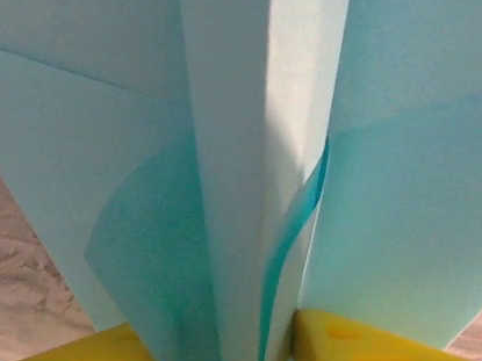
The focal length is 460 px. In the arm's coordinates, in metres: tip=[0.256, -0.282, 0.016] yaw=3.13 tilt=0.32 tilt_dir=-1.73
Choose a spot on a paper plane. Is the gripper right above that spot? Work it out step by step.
Paper plane: pixel (246, 116)
Spot straight below the gripper: (235, 335)
Error right in the picture: about 0.001 m
Error up in the picture: about 0.045 m
Picture right, in the arm's axes = (cos(yaw), sin(yaw)) = (cos(3.13), sin(3.13)) = (-1.000, 0.012)
Picture up, in the arm's axes = (-sin(yaw), cos(yaw)) = (-0.012, -1.000)
Move = error right * picture right + error up * picture up = 0.001 * (-1.000, 0.012) + 0.045 * (-0.012, -1.000) = (-0.002, -0.045) m
New position = tip + move = (0.256, -0.282) + (-0.002, -0.045) = (0.254, -0.327) m
Distance to move = sqrt((-0.002)^2 + (-0.045)^2) = 0.045 m
Lined up (within 0.02 m)? 0.045 >= 0.02, so no
